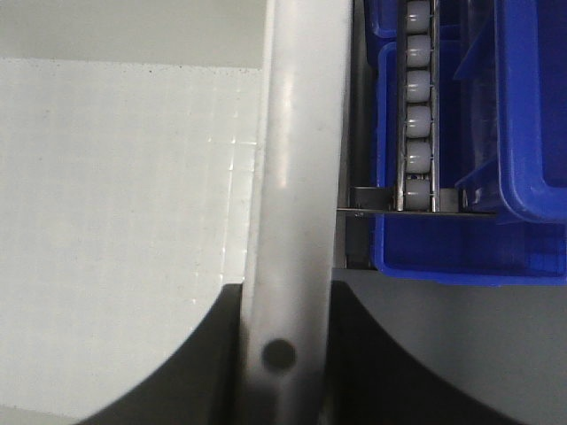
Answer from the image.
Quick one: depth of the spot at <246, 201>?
34.8 centimeters.
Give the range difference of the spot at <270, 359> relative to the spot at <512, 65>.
-17.0 centimeters.
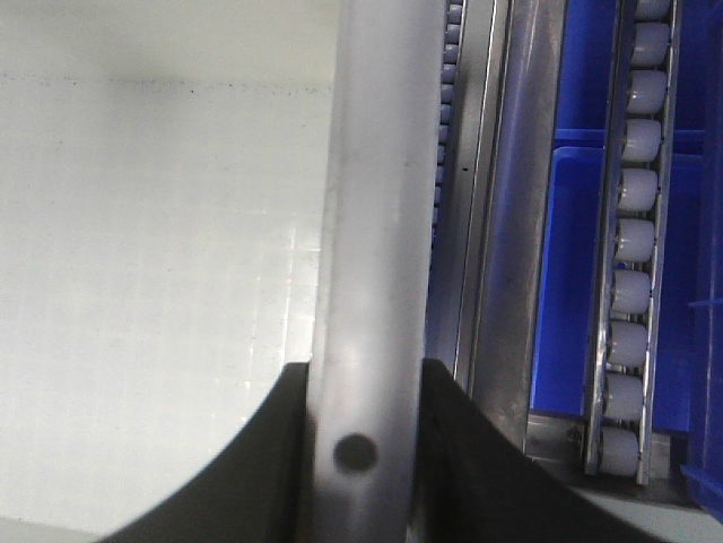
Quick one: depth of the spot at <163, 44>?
28.4 centimeters.
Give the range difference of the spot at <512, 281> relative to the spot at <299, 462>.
27.0 centimeters.
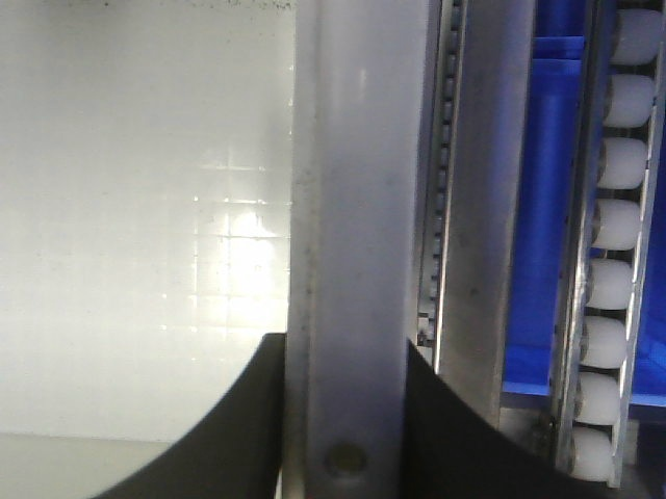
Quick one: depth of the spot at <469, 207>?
27.4 centimeters.
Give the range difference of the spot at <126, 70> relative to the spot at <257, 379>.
19.3 centimeters.
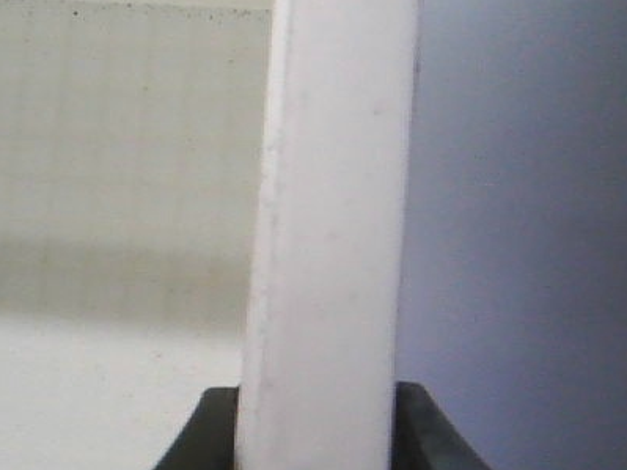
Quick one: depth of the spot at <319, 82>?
8.5 centimeters.
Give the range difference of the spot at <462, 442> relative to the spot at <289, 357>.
2.4 centimeters.
